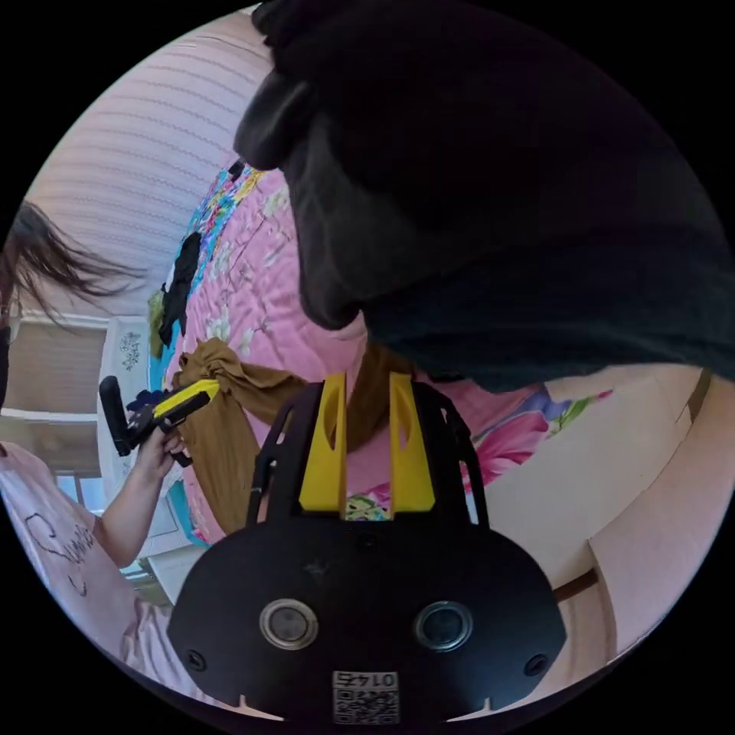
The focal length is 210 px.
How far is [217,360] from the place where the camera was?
0.379m

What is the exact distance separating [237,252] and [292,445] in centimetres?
53.0

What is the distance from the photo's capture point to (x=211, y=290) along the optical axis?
467mm

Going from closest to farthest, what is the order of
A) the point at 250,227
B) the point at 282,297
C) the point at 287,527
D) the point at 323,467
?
the point at 287,527, the point at 323,467, the point at 282,297, the point at 250,227

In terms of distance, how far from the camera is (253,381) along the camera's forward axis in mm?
313

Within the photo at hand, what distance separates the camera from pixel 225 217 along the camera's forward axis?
0.523 metres

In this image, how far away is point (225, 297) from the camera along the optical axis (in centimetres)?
42.2

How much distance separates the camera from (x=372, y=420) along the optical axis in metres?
0.219

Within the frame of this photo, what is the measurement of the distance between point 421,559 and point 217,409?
1.603 ft

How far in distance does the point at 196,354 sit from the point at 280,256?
0.399 metres

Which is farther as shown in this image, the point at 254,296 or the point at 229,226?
the point at 229,226

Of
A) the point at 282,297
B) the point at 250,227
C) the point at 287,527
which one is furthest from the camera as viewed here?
the point at 250,227

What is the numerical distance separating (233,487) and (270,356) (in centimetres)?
31.3

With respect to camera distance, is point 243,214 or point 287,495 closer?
point 287,495

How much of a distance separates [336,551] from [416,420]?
0.058 metres

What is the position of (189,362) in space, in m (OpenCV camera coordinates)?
(-0.544, -0.042, 0.513)

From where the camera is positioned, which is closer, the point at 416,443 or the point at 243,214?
the point at 416,443

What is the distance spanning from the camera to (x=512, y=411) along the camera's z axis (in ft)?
0.569

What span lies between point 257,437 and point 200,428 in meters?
0.292

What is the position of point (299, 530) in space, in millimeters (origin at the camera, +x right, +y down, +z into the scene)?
(-18, 40, 46)

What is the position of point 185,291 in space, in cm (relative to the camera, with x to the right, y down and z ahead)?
(-74.5, -34.3, 63.9)

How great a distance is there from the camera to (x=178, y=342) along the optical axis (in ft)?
2.194

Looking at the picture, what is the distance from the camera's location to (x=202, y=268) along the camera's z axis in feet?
1.921
